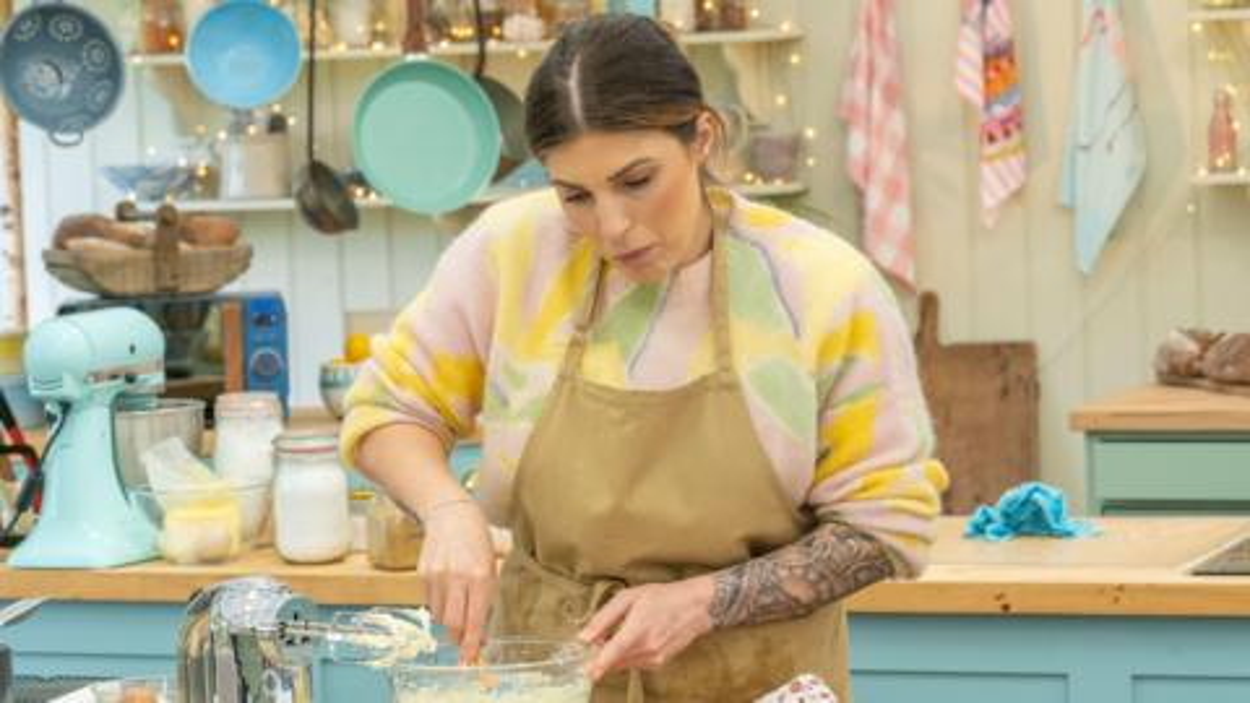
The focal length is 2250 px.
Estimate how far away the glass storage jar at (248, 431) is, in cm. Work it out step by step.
Endpoints: (249, 391), (249, 482)
Real size ≈ 14.6 cm
Size in pixels = 482 − 391 = 91 px
Depth = focal length × real size ÷ size in pixels = 2250 × 14.6 ÷ 91 = 361.0 cm
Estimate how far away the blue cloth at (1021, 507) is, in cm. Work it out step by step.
Endpoints: (964, 528), (1091, 523)
Real size ≈ 19.9 cm
Size in pixels = √((1091 − 964)² + (528 − 523)²) = 127 px
Depth = focal length × real size ÷ size in pixels = 2250 × 19.9 ÷ 127 = 352.6 cm
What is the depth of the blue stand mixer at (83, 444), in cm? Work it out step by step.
Endpoints: (91, 310), (83, 568)
Real size ≈ 38.9 cm
Size in pixels = √((91 − 83)² + (568 − 310)²) = 258 px
Depth = focal length × real size ÷ size in pixels = 2250 × 38.9 ÷ 258 = 339.2 cm
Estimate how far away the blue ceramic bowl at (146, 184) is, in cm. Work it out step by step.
Endpoints: (101, 174), (191, 174)
Real size ≈ 24.6 cm
Size in pixels = 191 − 101 = 90 px
Depth = focal length × real size ÷ size in pixels = 2250 × 24.6 ÷ 90 = 615.0 cm
